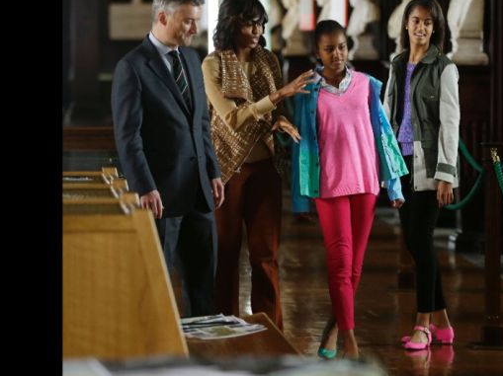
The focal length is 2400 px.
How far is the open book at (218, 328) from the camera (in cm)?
751.1
